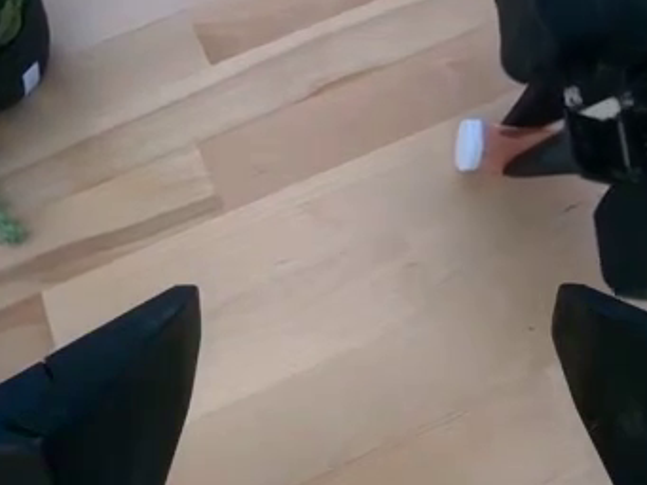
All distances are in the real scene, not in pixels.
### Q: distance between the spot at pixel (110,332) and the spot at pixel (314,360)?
approx. 0.230 m

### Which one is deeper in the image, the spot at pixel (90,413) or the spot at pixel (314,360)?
the spot at pixel (314,360)

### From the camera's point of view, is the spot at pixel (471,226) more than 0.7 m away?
nope

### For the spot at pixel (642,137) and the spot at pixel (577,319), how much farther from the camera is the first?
approx. 0.148 m

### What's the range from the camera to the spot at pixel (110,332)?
approx. 0.084 m

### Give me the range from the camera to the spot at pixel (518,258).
approx. 0.319 m

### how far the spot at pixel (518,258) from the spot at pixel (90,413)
approx. 0.281 m

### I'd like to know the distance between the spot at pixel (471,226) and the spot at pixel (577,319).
approx. 0.234 m

